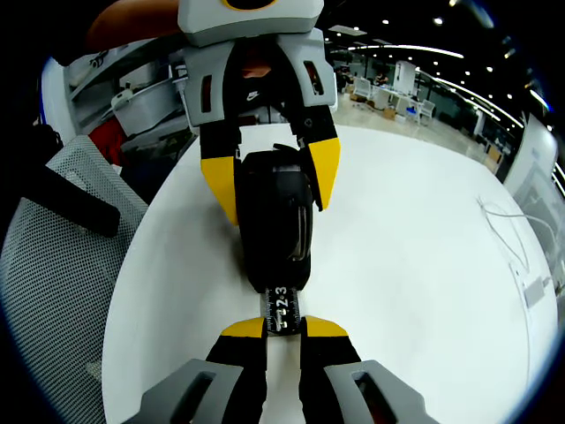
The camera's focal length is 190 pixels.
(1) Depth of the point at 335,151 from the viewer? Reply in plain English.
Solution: From the viewpoint of this photo, the point at 335,151 is 11.1 cm away.
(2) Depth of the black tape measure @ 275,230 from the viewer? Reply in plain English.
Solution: From the viewpoint of this photo, the black tape measure @ 275,230 is 10.7 cm away.
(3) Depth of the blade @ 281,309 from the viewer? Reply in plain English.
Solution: From the viewpoint of this photo, the blade @ 281,309 is 11.5 cm away.
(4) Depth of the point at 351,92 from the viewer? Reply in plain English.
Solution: From the viewpoint of this photo, the point at 351,92 is 319.2 cm away.
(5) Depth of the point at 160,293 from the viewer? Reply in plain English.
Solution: From the viewpoint of this photo, the point at 160,293 is 13.4 cm away.
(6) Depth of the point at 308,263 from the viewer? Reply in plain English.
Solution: From the viewpoint of this photo, the point at 308,263 is 12.5 cm away.
